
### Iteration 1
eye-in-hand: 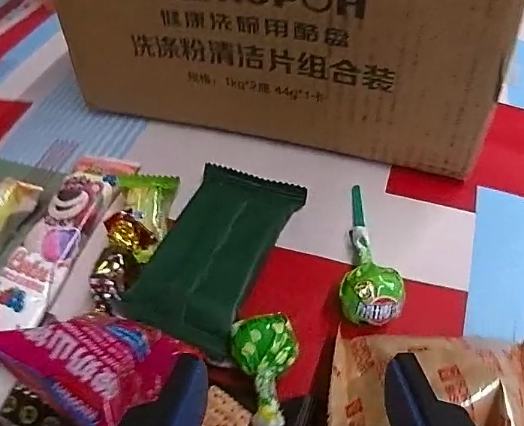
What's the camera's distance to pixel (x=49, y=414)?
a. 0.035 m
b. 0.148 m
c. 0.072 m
b. 0.148 m

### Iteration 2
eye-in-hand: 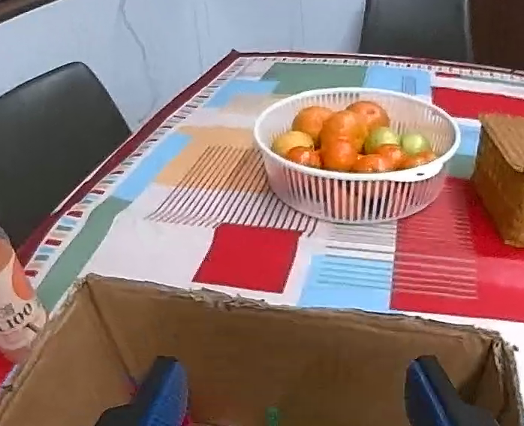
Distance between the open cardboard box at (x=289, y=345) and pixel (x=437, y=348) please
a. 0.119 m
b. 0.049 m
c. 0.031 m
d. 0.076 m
d. 0.076 m
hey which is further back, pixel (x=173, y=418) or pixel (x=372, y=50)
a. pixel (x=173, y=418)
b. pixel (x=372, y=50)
b. pixel (x=372, y=50)
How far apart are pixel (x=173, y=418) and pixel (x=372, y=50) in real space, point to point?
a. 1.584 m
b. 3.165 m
a. 1.584 m
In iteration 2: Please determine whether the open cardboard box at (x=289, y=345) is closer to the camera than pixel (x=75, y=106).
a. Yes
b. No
a. Yes

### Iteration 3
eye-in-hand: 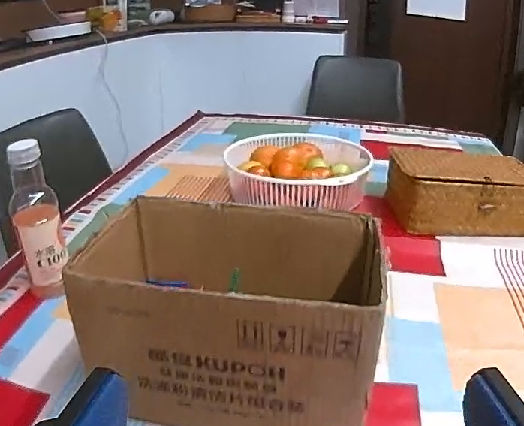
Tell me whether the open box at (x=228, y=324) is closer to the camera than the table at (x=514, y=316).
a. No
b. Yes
b. Yes
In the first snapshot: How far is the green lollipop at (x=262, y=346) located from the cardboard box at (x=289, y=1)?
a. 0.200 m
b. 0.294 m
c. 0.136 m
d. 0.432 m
c. 0.136 m
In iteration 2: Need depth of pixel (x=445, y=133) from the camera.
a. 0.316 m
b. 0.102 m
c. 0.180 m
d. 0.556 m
d. 0.556 m
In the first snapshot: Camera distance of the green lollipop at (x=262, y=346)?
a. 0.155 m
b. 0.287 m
a. 0.155 m
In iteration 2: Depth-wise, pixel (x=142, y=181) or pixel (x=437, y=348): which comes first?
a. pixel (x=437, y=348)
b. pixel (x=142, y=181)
a. pixel (x=437, y=348)
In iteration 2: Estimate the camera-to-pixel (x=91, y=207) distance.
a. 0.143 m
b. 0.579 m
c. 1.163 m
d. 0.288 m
b. 0.579 m
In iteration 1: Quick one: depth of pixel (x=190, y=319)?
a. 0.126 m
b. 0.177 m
b. 0.177 m
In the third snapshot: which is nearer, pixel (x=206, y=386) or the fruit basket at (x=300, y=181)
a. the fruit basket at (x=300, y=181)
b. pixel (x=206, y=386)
b. pixel (x=206, y=386)
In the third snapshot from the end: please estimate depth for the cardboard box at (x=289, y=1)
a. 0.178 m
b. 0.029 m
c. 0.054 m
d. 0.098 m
a. 0.178 m
